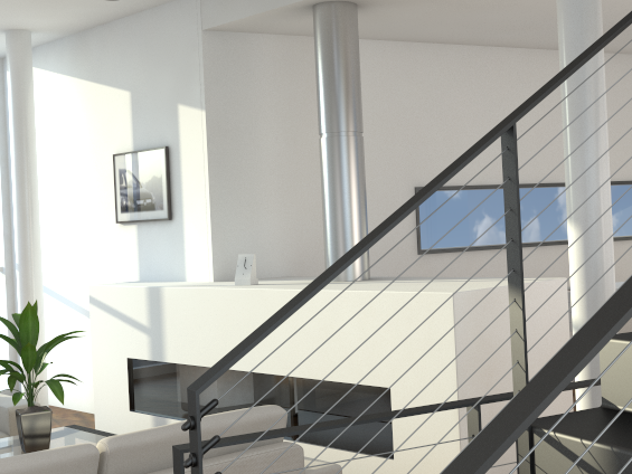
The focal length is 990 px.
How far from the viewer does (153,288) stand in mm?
5271

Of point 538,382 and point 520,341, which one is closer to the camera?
point 538,382

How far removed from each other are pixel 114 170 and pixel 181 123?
28.9 inches

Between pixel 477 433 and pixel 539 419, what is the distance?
0.48ft

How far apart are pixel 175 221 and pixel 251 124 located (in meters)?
0.70

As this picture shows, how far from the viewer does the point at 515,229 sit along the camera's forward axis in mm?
2138

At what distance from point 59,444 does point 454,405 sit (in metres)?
2.42

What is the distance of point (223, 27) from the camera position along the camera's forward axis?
17.5 ft

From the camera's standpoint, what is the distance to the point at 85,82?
20.8 ft

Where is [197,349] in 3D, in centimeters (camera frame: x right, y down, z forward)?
(-58, 55, 499)

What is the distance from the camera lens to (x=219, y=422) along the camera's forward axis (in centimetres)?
301

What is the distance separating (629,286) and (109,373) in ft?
15.7

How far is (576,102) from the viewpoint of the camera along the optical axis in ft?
10.3

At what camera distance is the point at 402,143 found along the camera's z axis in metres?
5.90

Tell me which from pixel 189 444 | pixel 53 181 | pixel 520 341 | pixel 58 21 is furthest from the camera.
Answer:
pixel 53 181

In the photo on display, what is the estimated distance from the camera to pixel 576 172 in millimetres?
3153

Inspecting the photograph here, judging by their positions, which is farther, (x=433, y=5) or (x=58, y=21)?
(x=58, y=21)

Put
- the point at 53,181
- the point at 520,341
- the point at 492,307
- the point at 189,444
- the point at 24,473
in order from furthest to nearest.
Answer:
the point at 53,181 → the point at 492,307 → the point at 24,473 → the point at 520,341 → the point at 189,444

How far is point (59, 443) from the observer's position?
4.18 metres

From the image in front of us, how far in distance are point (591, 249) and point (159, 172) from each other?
10.4 feet

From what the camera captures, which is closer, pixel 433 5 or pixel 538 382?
pixel 538 382

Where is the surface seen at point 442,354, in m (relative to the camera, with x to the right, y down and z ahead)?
(0.48, 0.45, 3.76)

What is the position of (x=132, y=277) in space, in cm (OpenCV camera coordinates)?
(-108, 24, 602)
